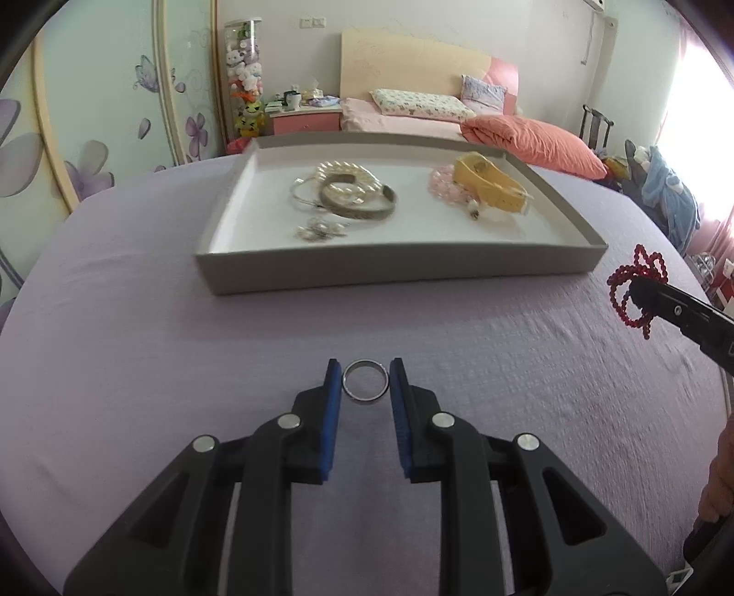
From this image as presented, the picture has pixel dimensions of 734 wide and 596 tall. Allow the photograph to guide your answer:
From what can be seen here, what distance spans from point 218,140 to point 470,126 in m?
1.660

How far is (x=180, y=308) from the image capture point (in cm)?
15.5

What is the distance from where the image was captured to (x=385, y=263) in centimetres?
16.3

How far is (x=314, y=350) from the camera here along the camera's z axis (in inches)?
5.75

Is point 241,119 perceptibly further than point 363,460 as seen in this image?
Yes

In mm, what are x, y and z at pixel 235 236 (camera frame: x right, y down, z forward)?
(-101, -49, 199)

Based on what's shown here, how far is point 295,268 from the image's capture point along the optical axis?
0.512 feet

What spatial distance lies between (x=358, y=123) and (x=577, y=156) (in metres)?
1.169

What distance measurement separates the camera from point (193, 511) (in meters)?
0.039

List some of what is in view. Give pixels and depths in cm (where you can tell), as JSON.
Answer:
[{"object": "silver ring", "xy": [366, 381]}, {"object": "lilac bedspread", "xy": [138, 344], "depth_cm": 13.5}]

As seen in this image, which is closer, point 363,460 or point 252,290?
point 363,460

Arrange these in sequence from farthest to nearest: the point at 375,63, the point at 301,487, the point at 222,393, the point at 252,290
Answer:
the point at 375,63, the point at 252,290, the point at 222,393, the point at 301,487

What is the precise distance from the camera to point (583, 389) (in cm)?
13.5

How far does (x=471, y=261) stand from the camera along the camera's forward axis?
0.561 ft

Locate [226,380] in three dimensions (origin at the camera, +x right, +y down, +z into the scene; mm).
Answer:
(-73, 43, 130)

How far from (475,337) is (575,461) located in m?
0.102

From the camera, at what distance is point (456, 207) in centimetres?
24.5

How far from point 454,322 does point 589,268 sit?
0.165 meters
